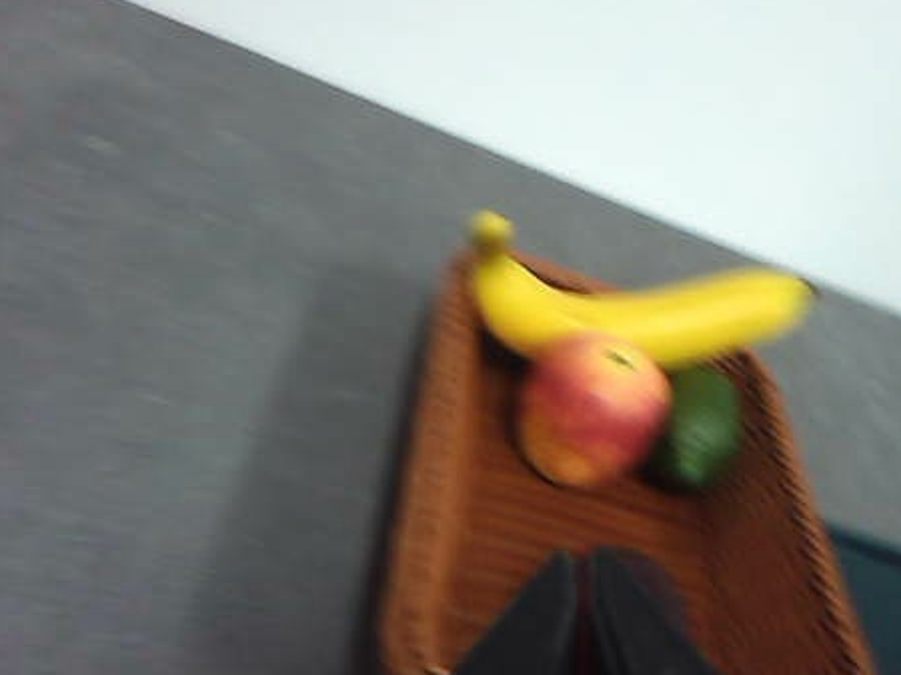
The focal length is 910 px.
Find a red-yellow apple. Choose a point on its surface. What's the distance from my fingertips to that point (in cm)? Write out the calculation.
Where the fingertips would meet: at (591, 578), depth ≈ 12.3 cm
Red-yellow apple: at (597, 397), depth ≈ 41.3 cm
Forward = object depth − fingertip depth = 41.3 − 12.3 = 29.0 cm
Right of the fingertips ≈ 0.5 cm
Down from the fingertips ≈ -1.2 cm
Straight-line distance = √(forward² + right² + down²) = √(29.0² + 0.5² + (-1.2)²) = 29.0 cm
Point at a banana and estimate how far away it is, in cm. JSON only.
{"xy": [685, 323], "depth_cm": 48.1}
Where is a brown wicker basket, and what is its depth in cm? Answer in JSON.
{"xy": [743, 547], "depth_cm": 44.1}
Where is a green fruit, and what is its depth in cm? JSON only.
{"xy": [699, 443], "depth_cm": 45.2}
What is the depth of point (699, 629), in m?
0.416
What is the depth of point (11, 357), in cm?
37.5
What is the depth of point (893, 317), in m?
0.867
